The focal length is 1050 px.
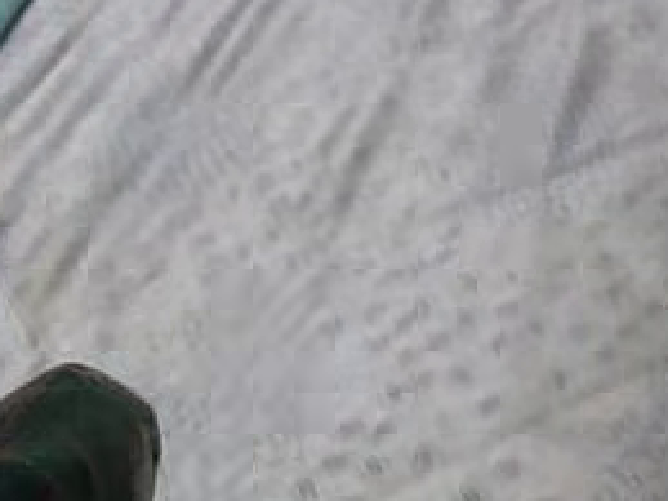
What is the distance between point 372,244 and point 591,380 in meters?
0.098

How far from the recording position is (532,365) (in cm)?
35.7

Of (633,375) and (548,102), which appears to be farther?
(548,102)

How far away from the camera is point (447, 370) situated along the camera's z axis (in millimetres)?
355

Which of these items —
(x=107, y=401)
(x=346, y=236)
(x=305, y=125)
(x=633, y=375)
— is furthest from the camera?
(x=305, y=125)

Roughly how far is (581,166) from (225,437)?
7.52 inches

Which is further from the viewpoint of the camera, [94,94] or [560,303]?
[94,94]

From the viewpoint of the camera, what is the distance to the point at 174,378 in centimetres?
35.3

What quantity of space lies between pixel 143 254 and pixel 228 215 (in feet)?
0.119

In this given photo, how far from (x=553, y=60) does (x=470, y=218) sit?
0.115 meters

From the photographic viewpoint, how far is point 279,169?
1.406 ft

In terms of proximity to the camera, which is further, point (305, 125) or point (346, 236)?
point (305, 125)

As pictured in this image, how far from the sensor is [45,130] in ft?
1.458

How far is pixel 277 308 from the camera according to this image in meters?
0.376

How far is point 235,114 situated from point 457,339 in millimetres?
149

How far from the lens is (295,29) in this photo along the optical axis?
0.499 metres

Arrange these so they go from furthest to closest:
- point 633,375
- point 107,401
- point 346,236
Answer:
1. point 346,236
2. point 633,375
3. point 107,401

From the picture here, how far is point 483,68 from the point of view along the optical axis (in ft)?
1.574

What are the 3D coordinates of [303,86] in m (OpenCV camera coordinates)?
(-0.013, -0.069, 0.468)

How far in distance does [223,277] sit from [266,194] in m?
0.047

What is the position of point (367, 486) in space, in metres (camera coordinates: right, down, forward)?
(0.010, 0.073, 0.322)

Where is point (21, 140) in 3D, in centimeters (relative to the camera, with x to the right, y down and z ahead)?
(-12.3, -4.2, 44.0)

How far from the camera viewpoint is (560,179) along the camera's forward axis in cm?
42.7
